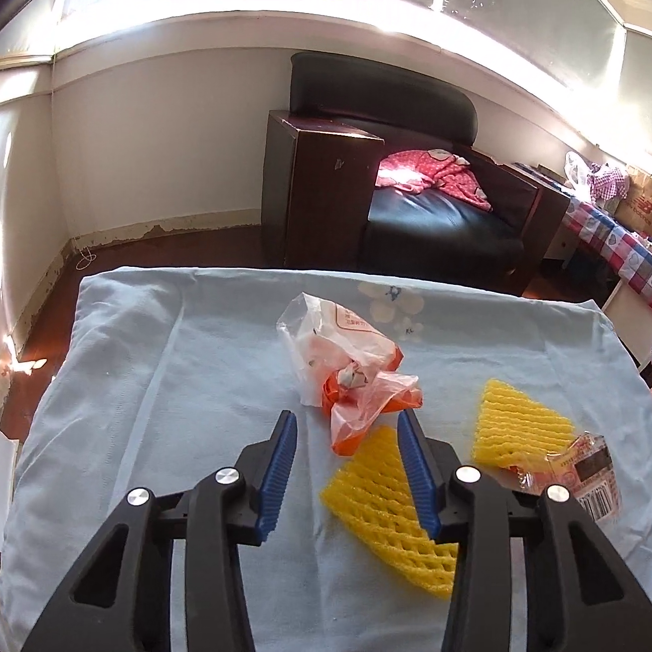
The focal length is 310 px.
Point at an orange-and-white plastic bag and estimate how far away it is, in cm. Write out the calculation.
Position in the image: (344, 363)
Edge pixels: (299, 391), (384, 335)
Apparent size = sqrt((384 - 299)^2 + (391 - 335)^2) = 102 px
Real size ≈ 5.0 cm
Distance from the camera = focal length * real size / apparent size = 310 * 5.0 / 102 = 15.2 cm
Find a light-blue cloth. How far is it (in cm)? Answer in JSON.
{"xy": [176, 372], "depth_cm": 16.1}
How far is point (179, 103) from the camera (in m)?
0.774
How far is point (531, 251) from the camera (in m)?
0.890
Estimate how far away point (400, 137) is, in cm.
96.4
